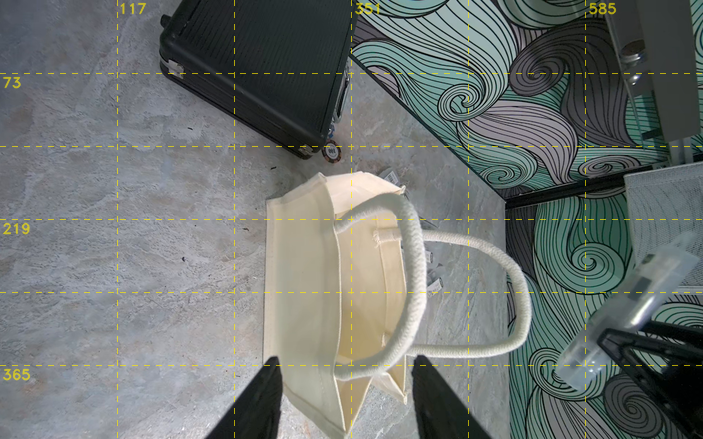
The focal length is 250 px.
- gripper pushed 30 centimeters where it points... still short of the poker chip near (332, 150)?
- Yes
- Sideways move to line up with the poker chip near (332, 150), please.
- Approximately 2.6 centimeters left.
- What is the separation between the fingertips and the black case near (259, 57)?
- I estimate 36.1 centimeters.
